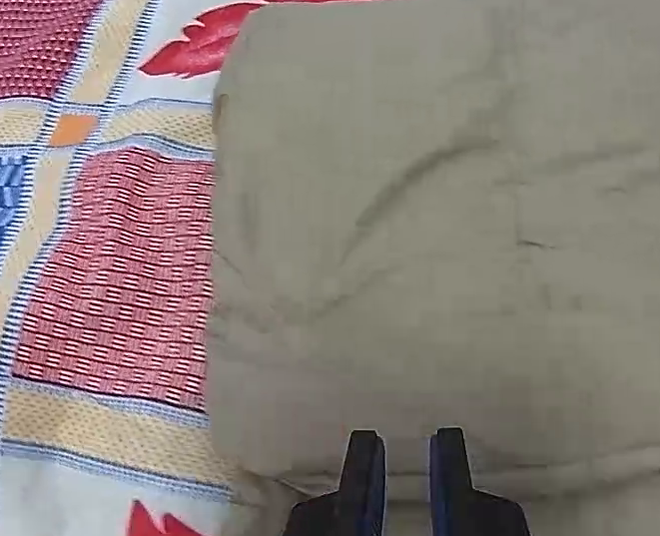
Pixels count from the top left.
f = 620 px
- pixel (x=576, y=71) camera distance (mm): 189
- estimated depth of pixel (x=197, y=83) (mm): 254
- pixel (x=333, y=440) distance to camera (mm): 162
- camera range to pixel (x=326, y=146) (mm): 194
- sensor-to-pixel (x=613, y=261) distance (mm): 162
